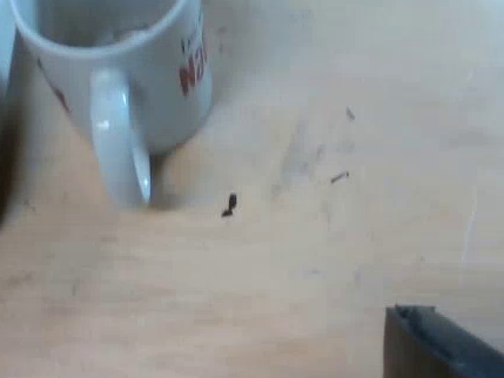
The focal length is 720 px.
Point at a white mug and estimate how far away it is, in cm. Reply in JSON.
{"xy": [106, 4], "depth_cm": 36.3}
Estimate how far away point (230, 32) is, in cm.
40.4
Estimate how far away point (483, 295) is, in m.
0.322
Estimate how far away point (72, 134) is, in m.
0.389
